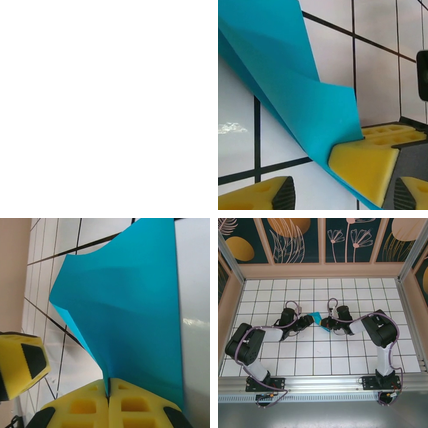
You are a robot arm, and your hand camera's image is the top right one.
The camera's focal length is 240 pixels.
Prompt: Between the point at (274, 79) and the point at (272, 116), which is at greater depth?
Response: the point at (272, 116)

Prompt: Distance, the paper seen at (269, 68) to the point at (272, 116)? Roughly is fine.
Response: ~34 mm

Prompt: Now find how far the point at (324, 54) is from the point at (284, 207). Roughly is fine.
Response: ~124 mm

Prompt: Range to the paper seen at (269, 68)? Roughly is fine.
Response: ~122 mm

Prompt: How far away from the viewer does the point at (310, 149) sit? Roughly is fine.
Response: ~143 mm

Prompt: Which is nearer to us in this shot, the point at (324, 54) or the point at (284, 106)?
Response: the point at (284, 106)

